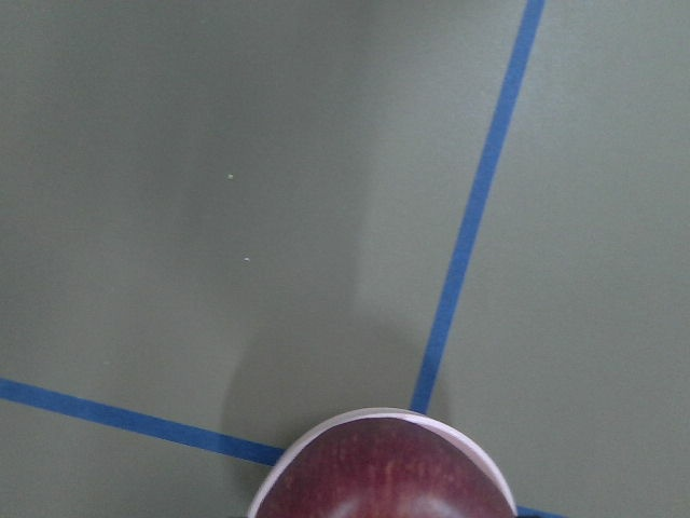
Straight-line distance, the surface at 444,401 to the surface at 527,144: 14 centimeters.
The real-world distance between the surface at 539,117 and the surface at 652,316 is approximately 13 centimeters.
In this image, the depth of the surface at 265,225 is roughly 25 centimeters.
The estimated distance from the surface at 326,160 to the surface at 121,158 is 10 centimeters.
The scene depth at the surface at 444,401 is 26 centimeters.
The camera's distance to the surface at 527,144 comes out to 27 centimeters.
